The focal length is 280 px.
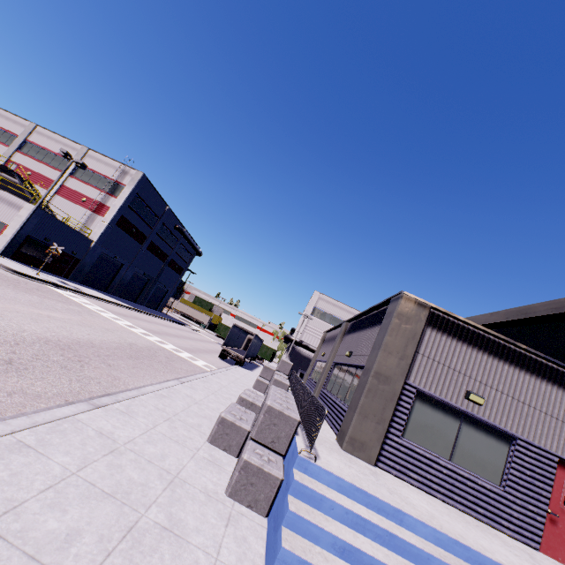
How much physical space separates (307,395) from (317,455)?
2862mm

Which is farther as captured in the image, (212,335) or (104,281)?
(212,335)

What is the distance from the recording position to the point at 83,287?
30562mm

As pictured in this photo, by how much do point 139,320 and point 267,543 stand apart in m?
27.7

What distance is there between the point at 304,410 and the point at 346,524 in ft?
11.9

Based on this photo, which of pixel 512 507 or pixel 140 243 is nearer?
pixel 512 507

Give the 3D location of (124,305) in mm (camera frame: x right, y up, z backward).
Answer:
(-18651, -2754, -33250)

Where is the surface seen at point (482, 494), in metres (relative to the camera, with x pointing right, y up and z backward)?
(5.56, -5.91, -7.86)

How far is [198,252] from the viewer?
184 ft

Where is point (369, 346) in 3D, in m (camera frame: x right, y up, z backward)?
(3.28, -2.42, -10.66)

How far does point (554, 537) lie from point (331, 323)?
127 feet

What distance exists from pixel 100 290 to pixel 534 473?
137ft

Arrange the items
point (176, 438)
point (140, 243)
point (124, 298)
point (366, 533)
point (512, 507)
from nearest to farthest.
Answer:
point (366, 533) → point (176, 438) → point (512, 507) → point (140, 243) → point (124, 298)

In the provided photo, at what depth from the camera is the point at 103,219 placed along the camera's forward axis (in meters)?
32.8

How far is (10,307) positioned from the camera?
11.9 m

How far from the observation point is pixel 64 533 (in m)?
3.37

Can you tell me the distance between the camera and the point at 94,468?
4664mm

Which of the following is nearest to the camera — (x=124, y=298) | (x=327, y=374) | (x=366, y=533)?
(x=366, y=533)

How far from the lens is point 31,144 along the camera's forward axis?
35.6 m

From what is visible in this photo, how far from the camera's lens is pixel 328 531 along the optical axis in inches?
177

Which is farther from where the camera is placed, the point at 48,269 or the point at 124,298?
the point at 124,298

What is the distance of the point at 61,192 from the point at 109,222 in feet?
25.0

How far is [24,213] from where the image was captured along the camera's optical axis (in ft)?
79.2
